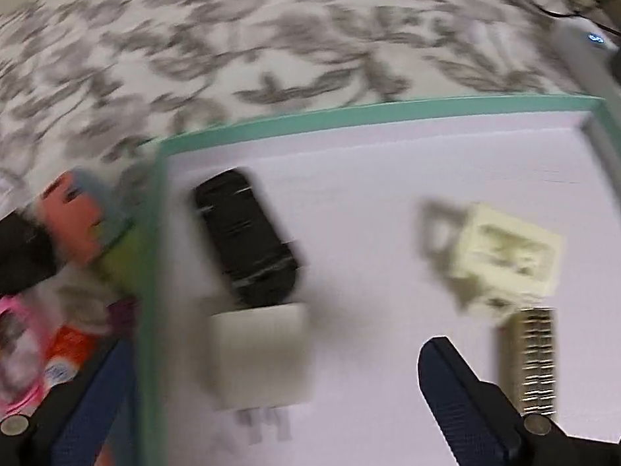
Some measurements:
**I'd like to know the width of the white cube. In cm, please. No need to be exact.**
4cm

**what is distance of the white cube to the camera
In cm, please. No need to be exact.**
16cm

**Distance of the white cube at (261, 360) relative to the metallic comb-like strip at (534, 360)? In cm, please. No need to be exact.**
12cm

